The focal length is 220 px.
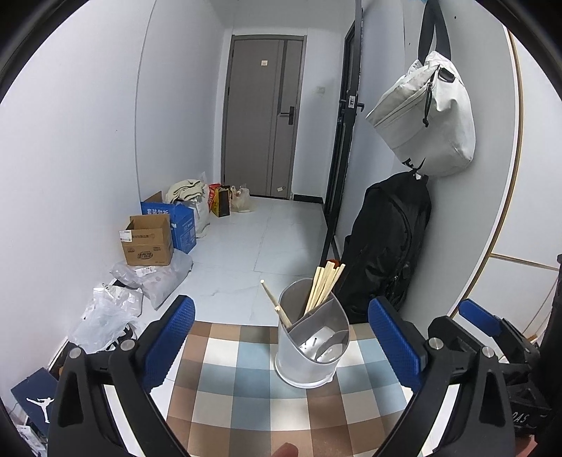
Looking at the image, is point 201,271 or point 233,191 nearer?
point 201,271

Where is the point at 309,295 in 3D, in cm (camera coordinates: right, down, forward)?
(4.5, 8.8, 33.1)

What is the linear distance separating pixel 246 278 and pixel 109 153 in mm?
1027

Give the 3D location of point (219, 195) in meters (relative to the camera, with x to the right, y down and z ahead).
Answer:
(-0.542, -0.387, 1.835)

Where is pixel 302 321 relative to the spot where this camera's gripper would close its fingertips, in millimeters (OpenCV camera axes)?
(31, 81, 160)

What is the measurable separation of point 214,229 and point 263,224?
1.430 ft

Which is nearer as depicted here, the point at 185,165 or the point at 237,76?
the point at 185,165

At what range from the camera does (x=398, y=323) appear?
0.08 meters

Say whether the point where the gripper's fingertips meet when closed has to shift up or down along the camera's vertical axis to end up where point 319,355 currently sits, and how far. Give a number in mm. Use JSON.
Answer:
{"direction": "down", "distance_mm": 134}

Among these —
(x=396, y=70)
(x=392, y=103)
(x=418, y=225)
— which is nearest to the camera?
(x=392, y=103)

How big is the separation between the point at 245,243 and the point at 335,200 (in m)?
0.80

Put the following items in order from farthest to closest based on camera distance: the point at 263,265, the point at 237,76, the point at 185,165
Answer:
the point at 237,76 > the point at 185,165 > the point at 263,265

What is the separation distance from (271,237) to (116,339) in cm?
129.6

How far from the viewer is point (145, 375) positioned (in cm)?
5.6

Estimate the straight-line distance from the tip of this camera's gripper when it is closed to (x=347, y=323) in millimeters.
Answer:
238

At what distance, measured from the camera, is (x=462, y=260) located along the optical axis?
12.76 inches

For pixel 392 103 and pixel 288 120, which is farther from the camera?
pixel 288 120

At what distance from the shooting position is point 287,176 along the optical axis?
8.012ft

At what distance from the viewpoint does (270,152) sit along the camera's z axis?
7.605 ft

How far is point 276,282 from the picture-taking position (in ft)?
4.02

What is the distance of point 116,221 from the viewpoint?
35.68 inches

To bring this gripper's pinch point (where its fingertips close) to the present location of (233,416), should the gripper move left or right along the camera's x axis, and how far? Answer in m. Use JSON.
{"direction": "left", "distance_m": 0.076}

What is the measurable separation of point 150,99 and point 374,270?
1468 mm

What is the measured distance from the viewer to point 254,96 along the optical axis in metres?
2.01

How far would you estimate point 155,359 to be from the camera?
0.07 meters

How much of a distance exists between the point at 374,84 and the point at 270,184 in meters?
1.80

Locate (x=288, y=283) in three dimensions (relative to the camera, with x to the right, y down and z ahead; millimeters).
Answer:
(47, 250, 1228)
